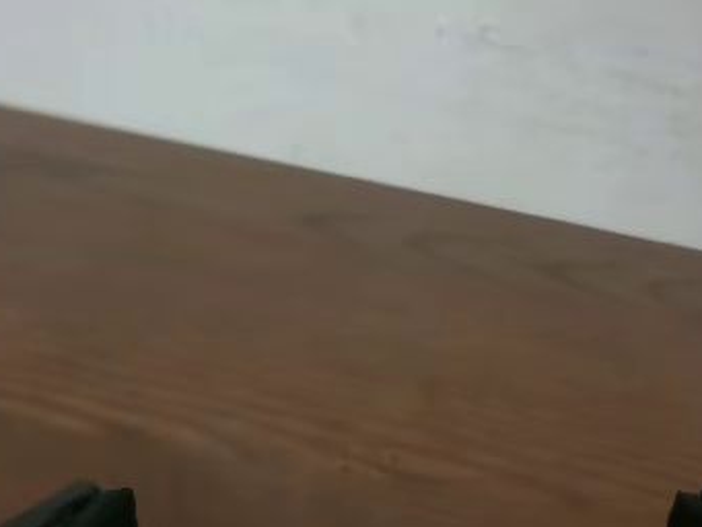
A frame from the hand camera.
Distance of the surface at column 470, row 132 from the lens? 55.9cm from the camera.
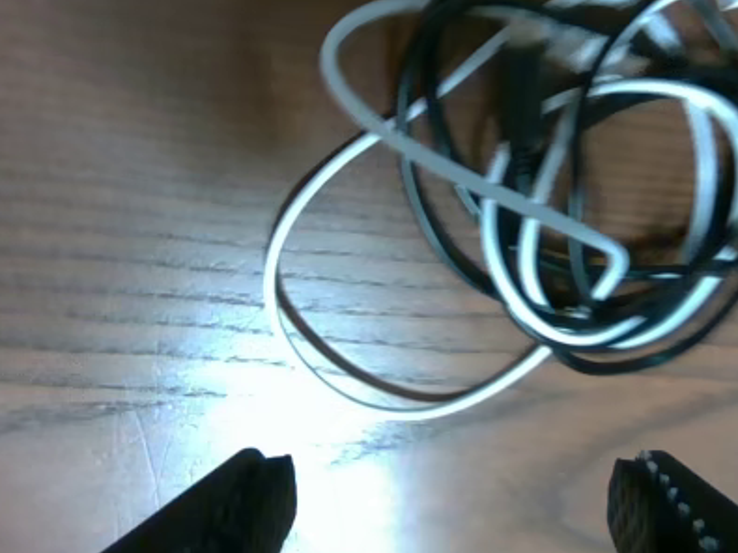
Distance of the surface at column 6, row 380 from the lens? 16.6cm from the camera.
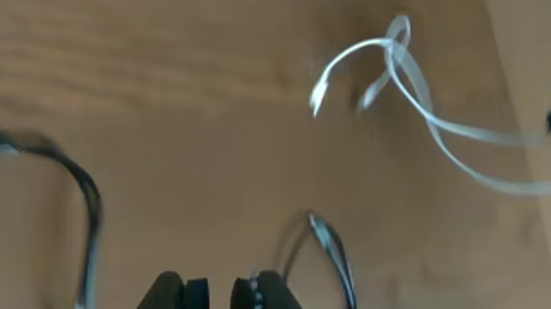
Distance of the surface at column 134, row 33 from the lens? 40.2cm from the camera.
